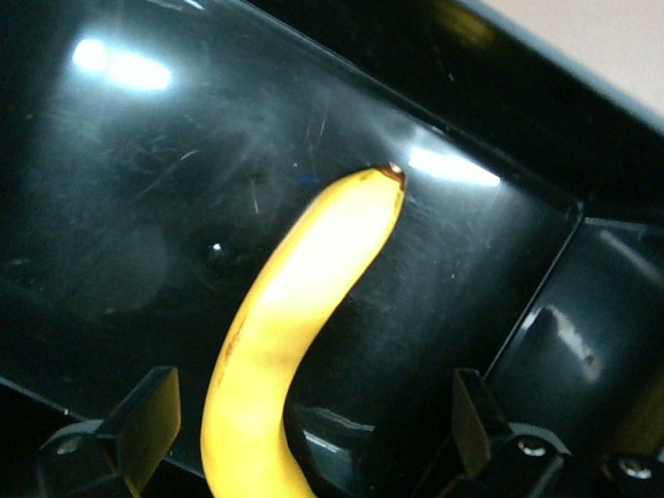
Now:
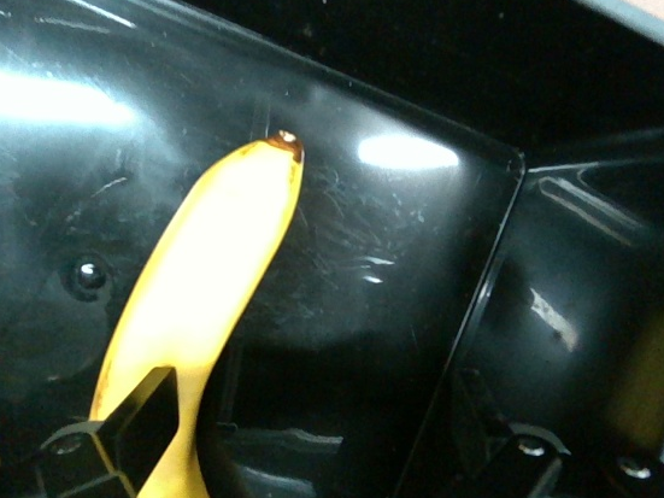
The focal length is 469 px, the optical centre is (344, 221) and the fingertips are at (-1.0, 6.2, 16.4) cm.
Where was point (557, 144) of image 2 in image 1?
[612, 203]
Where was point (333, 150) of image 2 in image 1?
[425, 179]
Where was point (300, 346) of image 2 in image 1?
[374, 334]
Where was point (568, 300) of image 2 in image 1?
[603, 332]
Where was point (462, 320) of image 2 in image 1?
[508, 333]
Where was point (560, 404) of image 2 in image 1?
[582, 415]
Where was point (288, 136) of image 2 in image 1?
[395, 168]
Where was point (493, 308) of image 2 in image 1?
[537, 328]
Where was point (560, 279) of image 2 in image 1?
[598, 313]
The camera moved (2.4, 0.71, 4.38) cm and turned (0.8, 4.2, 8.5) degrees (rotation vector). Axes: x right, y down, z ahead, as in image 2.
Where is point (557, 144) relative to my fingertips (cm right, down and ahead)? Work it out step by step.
In image 1: (612, 203)
Lens distortion: small
Without the rotation = (612, 203) rotated by (-0.8, -4.2, -8.5) degrees = (563, 175)
Parallax in y = 175 − 144 = 31 px
Pixels from centre = 175 − 221 = -46 px
Depth = (focal length × move down − pixels from centre × move ahead) / parallax = (469 × 0.71 − (-46) × 4.38) / 31 = (332.99 − (-201.48)) / 31 = 534.47 / 31 = 17.2 cm
Right of the camera = (x − centre x) × depth / focal length = (557 − 344) × 17.2 / 469 = 7.8 cm
Down from the camera = (y − centre y) × depth / focal length = (144 − 221) × 17.2 / 469 = -2.8 cm
From the fingertips = (right, down, depth) − fingertips = (7.8, -2.8, 17.2) − (-1.0, 6.2, 16.4) = (8.8, -9.0, 0.8) cm
Between the fingers? no
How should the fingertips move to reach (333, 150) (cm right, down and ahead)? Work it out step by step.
In image 1: (425, 179)
Lens distortion: small
Without the rotation = (425, 179) rotated by (-0.8, -4.2, -8.5) degrees = (384, 177)
Parallax in x = 384 − 333 = 51 px
Pixels from centre = 384 − 344 = 40 px
Depth = (focal length × move right − pixels from centre × move ahead) / parallax = (469 × 2.4 − 40 × 4.38) / 51 = (1125.6 − 175.2) / 51 = 950.4 / 51 = 18.6 cm
Right of the camera = (x − centre x) × depth / focal length = (333 − 344) × 18.6 / 469 = -0.4 cm
Down from the camera = (y − centre y) × depth / focal length = (150 − 221) × 18.6 / 469 = -2.8 cm
From the fingertips = (right, down, depth) − fingertips = (-0.4, -2.8, 18.6) − (-1.0, 6.2, 16.4) = (0.6, -9.0, 2.2) cm
Between the fingers? no
